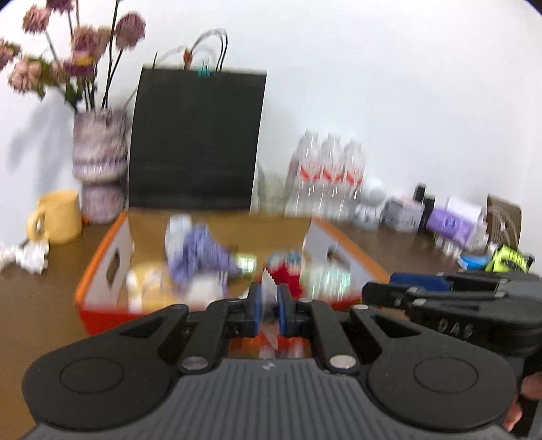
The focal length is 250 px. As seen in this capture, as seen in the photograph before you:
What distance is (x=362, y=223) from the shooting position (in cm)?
66.7

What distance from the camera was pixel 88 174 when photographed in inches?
15.78

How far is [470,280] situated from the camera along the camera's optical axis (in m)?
0.162

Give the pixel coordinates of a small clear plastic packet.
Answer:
[269, 288]

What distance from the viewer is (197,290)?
0.862 feet

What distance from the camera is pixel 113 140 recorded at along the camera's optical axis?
414 mm

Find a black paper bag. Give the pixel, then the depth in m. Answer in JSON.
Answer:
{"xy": [196, 142], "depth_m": 0.449}

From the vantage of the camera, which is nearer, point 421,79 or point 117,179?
point 117,179

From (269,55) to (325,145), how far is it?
0.267 m

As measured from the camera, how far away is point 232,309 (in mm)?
98

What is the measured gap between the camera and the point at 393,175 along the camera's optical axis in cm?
70.1

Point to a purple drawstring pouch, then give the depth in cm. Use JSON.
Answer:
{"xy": [203, 254], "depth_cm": 23.7}

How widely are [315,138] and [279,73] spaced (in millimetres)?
182

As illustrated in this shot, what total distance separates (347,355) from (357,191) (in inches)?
24.58

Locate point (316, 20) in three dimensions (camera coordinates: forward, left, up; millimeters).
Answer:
(476, -120, 527)

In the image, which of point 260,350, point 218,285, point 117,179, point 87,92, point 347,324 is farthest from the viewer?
point 117,179

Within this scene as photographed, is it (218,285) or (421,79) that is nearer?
(218,285)

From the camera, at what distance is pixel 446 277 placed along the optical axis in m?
0.184

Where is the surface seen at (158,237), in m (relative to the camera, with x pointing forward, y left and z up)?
(0.382, 0.179, -0.016)

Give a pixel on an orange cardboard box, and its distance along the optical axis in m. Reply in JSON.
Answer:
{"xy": [102, 250], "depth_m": 0.240}

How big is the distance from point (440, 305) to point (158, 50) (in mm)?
660

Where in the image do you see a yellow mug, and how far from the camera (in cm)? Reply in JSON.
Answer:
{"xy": [56, 217], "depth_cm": 33.7}
